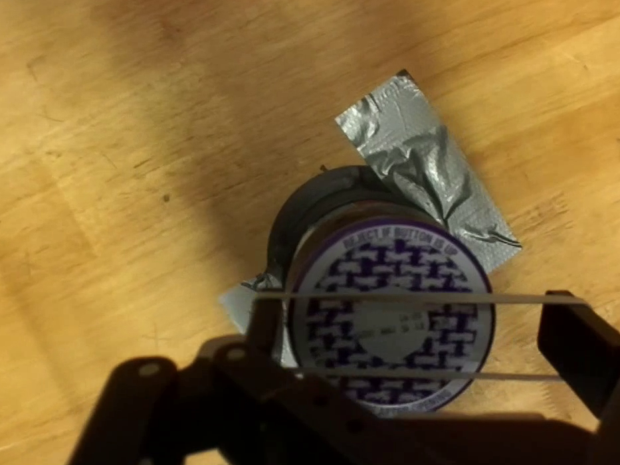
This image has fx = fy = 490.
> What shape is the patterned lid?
Round, like a circle.
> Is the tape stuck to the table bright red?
No, the tape is silver-grey.
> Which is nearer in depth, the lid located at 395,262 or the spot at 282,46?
lid located at 395,262
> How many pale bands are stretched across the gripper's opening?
There are two pale bands stretched across it.
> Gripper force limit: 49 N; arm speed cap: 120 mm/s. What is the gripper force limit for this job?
49 N
